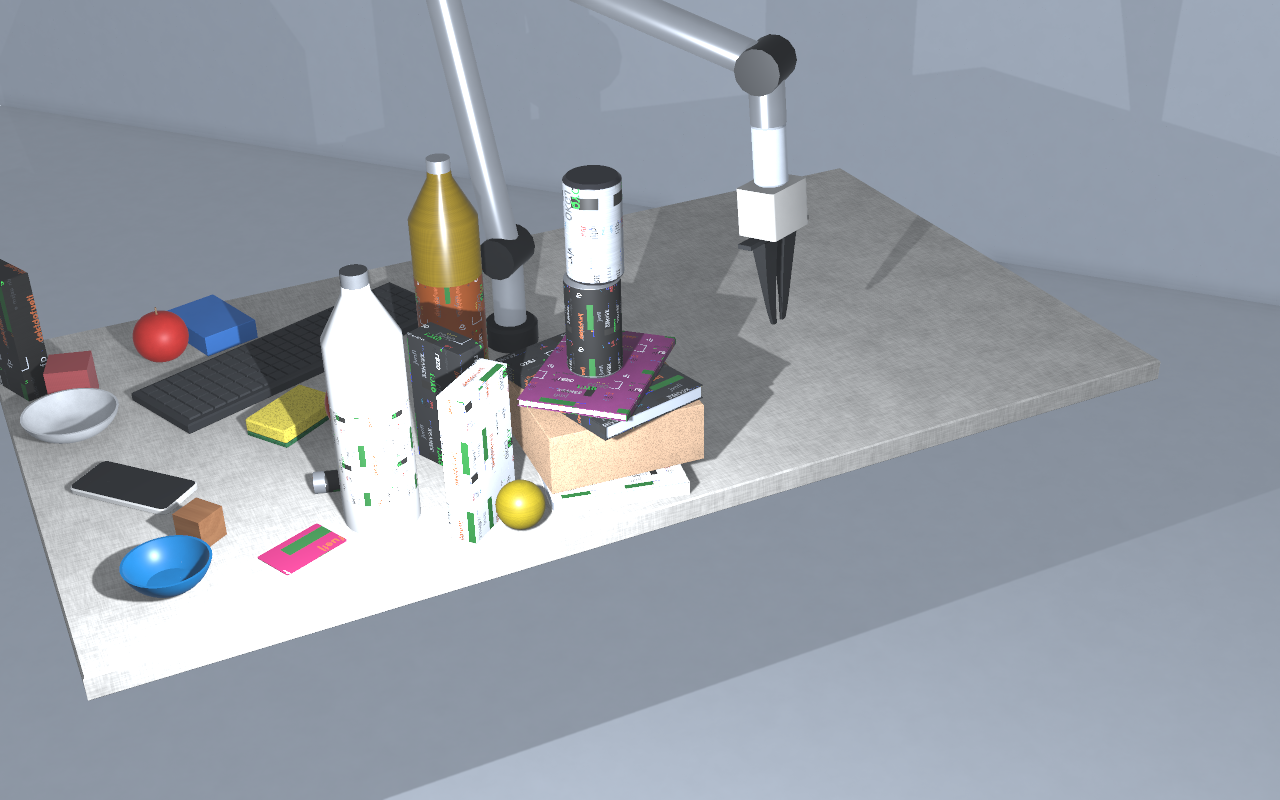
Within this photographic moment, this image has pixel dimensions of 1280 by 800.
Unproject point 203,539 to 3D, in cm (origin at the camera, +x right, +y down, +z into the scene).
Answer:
(-48.7, 15.6, 177.1)

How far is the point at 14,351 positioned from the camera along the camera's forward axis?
2.046 metres

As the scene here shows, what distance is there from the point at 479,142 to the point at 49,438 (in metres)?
0.649

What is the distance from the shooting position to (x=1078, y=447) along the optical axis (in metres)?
3.704

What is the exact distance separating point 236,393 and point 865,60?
2.839 m

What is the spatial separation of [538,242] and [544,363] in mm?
630

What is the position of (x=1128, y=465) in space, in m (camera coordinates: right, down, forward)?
(1.118, 0.150, 3.632)

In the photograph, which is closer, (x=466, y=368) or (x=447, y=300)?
(x=466, y=368)

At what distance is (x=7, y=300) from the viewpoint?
2007 millimetres

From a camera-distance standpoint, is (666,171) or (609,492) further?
(666,171)

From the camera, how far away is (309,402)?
2.014 m

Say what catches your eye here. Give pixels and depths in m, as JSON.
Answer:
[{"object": "box", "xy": [475, 447], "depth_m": 1.729}, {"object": "bottle", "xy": [447, 255], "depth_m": 1.974}]

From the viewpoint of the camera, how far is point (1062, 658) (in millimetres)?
3046

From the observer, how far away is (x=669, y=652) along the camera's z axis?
308.5 centimetres

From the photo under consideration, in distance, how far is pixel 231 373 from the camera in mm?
2099

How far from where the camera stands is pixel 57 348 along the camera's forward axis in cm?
220.8

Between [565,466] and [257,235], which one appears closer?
[565,466]

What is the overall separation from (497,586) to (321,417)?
1.329 m
